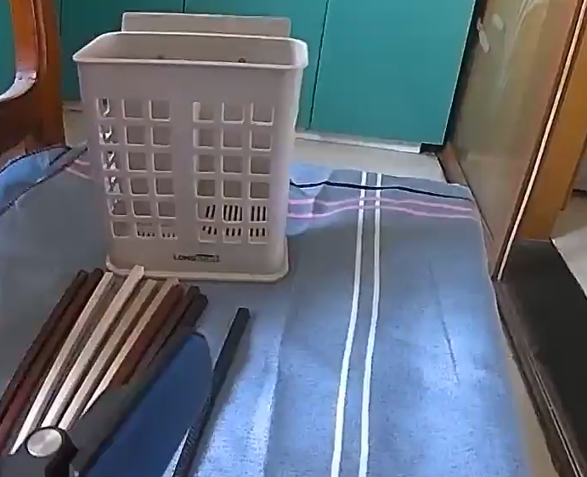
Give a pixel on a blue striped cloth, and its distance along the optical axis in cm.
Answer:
[355,394], 28.8 cm

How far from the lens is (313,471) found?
24.5 centimetres

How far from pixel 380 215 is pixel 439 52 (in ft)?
3.880

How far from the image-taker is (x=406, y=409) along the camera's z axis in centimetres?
27.6

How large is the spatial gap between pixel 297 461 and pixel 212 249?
0.533ft

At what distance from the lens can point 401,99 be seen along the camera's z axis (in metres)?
1.523

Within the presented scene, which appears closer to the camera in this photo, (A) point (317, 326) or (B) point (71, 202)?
(A) point (317, 326)

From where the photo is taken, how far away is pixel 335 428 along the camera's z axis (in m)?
0.268

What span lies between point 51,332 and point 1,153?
0.163 m

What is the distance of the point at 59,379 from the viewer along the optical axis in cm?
28.2

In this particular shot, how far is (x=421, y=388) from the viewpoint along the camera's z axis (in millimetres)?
288

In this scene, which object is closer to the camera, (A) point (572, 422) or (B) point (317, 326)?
(B) point (317, 326)

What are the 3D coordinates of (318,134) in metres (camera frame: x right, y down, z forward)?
(0.076, -0.321, 1.611)

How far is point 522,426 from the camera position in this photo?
255mm

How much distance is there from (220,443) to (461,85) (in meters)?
1.468

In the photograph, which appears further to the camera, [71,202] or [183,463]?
[71,202]

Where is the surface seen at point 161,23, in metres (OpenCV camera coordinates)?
(-0.101, -0.147, 0.343)

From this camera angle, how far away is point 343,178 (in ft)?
1.541
